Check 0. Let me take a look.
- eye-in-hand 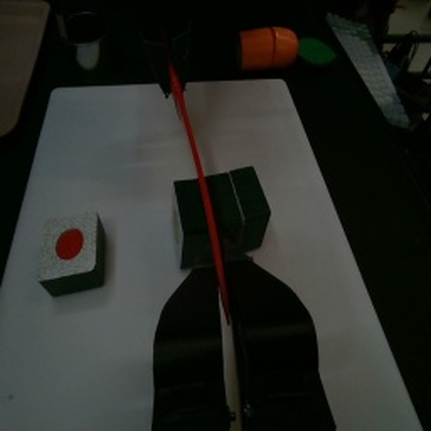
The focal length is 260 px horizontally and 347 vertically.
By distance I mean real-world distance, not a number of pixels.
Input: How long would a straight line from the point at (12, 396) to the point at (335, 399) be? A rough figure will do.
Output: Looks like 195 mm.
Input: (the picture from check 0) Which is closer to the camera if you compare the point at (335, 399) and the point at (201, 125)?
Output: The point at (335, 399) is closer.
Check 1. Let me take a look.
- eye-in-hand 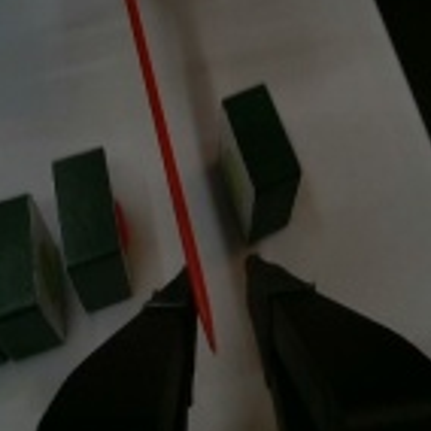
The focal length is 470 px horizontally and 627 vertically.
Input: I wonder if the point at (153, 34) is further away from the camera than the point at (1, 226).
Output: Yes
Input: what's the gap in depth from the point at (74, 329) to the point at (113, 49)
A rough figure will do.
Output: 44 mm.
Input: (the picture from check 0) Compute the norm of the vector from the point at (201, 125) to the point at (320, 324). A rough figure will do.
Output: Looks like 179 mm.
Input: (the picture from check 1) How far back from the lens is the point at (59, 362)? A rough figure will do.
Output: Close to 163 mm.
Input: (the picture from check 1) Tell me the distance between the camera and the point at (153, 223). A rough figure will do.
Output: Estimated at 182 mm.
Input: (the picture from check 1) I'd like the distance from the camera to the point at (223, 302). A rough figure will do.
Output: Roughly 172 mm from the viewpoint.
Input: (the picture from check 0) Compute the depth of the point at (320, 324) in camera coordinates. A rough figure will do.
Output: It's roughly 183 mm from the lens.
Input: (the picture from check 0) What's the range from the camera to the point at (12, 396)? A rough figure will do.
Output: Around 152 mm.
